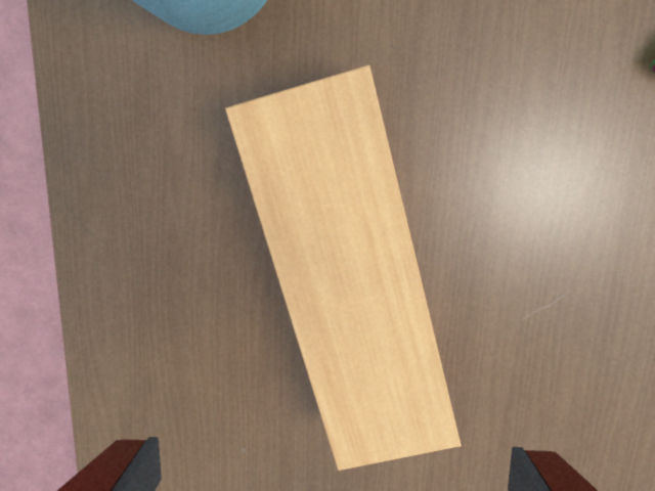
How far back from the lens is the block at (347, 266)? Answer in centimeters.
about 18.9 cm
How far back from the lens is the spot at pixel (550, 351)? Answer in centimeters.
about 24.1 cm
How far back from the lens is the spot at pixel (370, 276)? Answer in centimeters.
about 19.0 cm
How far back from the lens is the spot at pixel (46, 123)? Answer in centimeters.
about 22.7 cm
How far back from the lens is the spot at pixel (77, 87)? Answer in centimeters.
about 22.2 cm
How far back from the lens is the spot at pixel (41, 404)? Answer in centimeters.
about 109.1 cm
